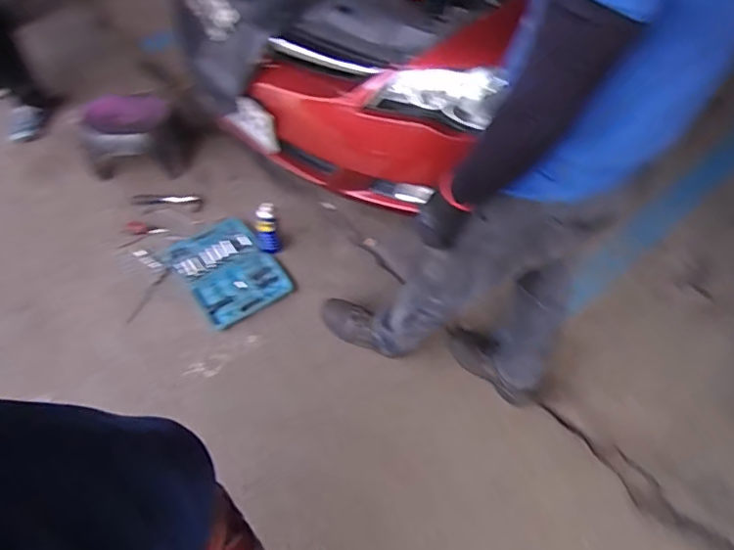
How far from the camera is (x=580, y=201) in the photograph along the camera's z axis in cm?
84.8

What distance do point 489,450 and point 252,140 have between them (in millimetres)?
1178

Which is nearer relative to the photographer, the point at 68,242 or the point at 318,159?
the point at 318,159

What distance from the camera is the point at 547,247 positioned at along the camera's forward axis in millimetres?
940

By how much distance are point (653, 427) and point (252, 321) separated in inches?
47.86

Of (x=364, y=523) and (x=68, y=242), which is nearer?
(x=364, y=523)

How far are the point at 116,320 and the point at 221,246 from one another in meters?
0.417

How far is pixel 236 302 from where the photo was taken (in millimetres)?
1763

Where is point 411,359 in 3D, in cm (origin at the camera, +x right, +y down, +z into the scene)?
(13.2, 25.0, 163.1)

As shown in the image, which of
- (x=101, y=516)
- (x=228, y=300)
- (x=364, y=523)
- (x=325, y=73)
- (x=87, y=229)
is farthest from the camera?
(x=87, y=229)

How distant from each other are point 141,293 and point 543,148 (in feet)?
4.853

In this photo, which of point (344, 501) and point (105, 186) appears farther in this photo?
point (105, 186)

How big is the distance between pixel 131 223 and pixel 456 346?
1.258 metres

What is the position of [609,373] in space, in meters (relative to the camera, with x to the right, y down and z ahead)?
(0.739, 0.300, 1.683)

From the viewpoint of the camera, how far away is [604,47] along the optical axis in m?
0.656

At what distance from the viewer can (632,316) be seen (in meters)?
1.926

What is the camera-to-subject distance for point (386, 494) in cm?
147.8

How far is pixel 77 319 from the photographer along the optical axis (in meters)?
1.785

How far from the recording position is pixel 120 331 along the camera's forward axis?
1.769m

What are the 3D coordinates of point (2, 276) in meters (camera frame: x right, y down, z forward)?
(-1.228, 0.005, 1.857)

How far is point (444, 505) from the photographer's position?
146.7cm

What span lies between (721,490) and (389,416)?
3.043ft

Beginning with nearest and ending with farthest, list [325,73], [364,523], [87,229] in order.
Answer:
[364,523] → [325,73] → [87,229]
